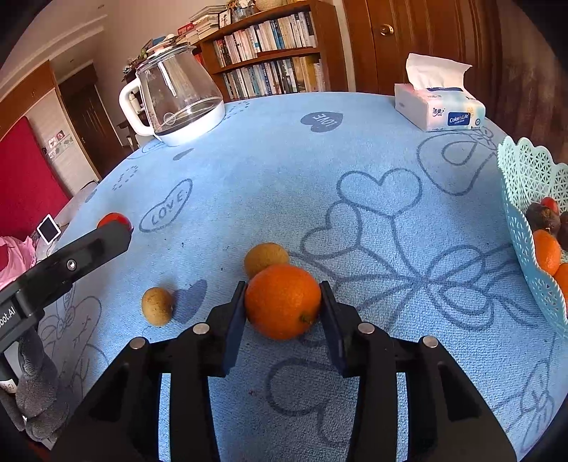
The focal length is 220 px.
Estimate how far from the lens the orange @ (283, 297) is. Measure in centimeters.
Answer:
Close to 9.5cm.
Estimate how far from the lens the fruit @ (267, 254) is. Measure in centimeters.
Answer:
Close to 12.8cm.
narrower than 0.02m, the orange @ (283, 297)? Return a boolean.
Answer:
False
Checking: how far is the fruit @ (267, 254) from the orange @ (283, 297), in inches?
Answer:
Close to 1.5in.
